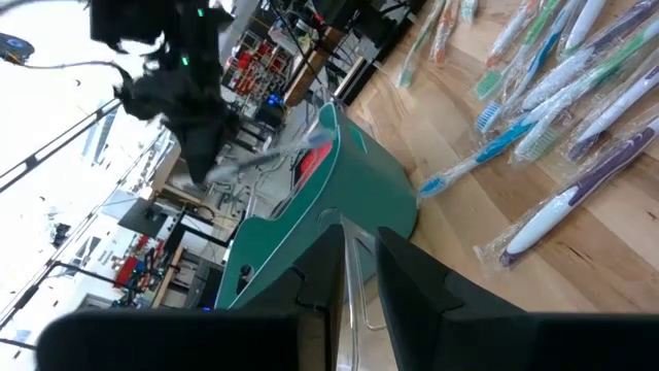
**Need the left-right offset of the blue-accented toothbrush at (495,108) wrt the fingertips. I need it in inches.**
It's 5.7 in to the right.

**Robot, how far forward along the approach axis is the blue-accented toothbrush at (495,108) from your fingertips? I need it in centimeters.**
The blue-accented toothbrush at (495,108) is 22.4 cm ahead.

